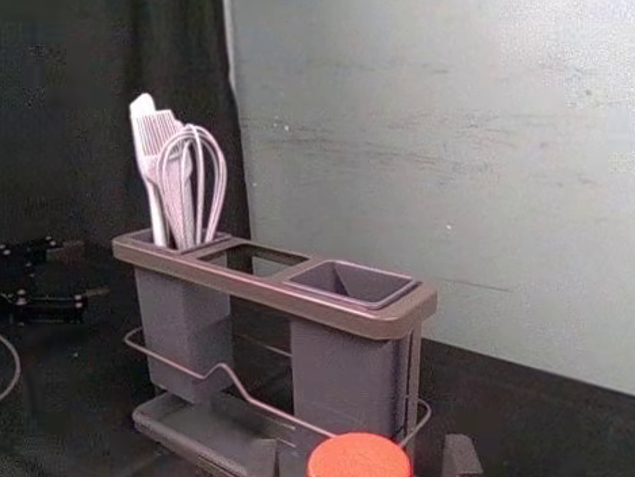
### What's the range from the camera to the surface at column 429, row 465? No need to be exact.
About 39 cm from the camera.

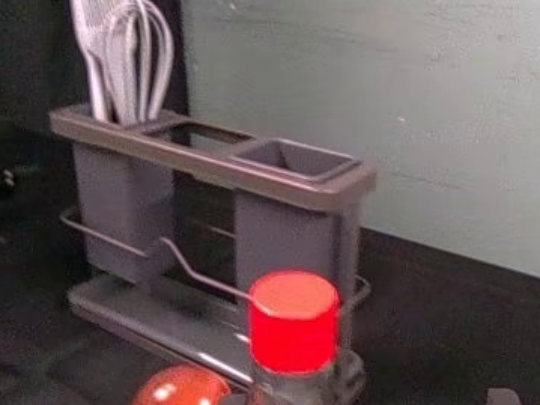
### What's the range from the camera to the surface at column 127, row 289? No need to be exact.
About 50 cm from the camera.

